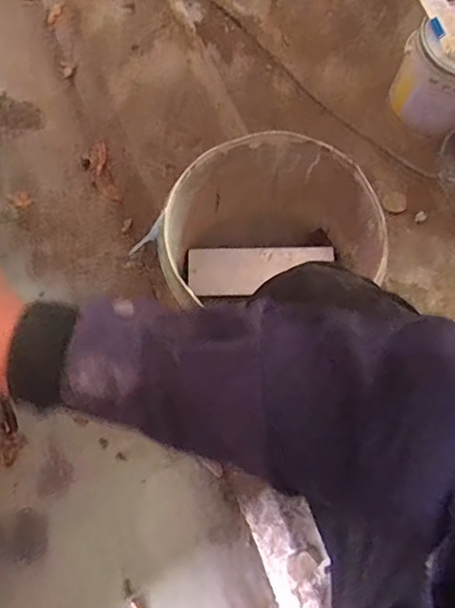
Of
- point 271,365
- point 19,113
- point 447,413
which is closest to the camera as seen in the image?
point 447,413

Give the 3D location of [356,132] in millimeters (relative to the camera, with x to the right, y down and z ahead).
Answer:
(235, -314, 995)

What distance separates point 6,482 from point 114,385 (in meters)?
0.586

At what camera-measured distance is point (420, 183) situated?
0.964 m

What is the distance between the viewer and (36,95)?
102.5 centimetres

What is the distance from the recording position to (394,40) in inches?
42.72

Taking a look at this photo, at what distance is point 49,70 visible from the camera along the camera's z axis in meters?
1.037

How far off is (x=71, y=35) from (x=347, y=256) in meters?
0.709

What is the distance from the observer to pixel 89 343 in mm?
353

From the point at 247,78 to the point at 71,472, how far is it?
76.7cm

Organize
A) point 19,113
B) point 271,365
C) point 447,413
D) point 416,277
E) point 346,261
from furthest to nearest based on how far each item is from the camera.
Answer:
point 19,113 > point 416,277 > point 346,261 > point 271,365 > point 447,413

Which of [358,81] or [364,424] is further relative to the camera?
[358,81]

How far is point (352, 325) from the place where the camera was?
1.121 feet

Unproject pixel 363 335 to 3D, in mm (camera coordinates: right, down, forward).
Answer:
(81, 18, 336)

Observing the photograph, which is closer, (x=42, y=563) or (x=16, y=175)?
(x=42, y=563)

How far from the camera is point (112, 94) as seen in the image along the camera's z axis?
992mm

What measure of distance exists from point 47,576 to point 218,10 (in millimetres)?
1049

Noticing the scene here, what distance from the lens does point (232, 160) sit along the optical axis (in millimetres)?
708

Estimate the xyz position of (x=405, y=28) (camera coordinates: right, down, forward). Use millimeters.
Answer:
(361, -560, 1093)

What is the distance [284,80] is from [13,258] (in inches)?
23.21

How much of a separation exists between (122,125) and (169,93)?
105 millimetres

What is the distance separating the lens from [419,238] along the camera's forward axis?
945 millimetres

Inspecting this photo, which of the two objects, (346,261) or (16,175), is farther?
(16,175)
